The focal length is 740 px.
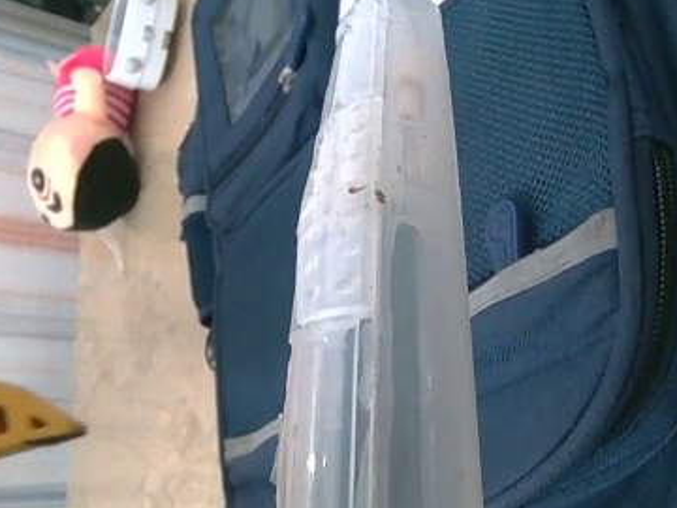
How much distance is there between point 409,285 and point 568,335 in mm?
107

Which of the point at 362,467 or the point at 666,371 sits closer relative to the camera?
the point at 362,467

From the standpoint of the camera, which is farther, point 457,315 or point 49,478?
point 49,478

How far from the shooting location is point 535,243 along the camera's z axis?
0.614ft

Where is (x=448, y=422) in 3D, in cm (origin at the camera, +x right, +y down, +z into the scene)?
(1.0, 1.5, 6.6)

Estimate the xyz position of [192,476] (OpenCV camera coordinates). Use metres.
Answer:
(-0.106, 0.163, 0.538)

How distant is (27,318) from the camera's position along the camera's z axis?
0.85 meters

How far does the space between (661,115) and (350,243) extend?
124mm

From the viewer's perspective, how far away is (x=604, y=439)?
0.16 metres

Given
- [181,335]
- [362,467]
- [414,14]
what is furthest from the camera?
[181,335]

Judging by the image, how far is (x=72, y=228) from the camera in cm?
69.0

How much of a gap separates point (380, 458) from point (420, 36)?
0.216 feet

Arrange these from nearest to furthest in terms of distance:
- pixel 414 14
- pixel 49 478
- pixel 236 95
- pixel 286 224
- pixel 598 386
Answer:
pixel 414 14
pixel 598 386
pixel 286 224
pixel 236 95
pixel 49 478

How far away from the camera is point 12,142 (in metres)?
0.89

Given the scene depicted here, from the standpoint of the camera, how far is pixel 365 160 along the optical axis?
84mm

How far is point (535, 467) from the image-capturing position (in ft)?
0.56

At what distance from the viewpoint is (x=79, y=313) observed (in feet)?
2.69

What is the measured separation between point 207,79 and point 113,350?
0.37m

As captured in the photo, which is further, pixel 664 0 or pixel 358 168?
pixel 664 0

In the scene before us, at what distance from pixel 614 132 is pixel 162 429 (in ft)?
1.64

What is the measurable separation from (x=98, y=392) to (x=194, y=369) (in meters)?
0.23

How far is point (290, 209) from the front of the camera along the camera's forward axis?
312mm

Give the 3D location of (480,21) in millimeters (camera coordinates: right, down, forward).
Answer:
(43, -70, 225)
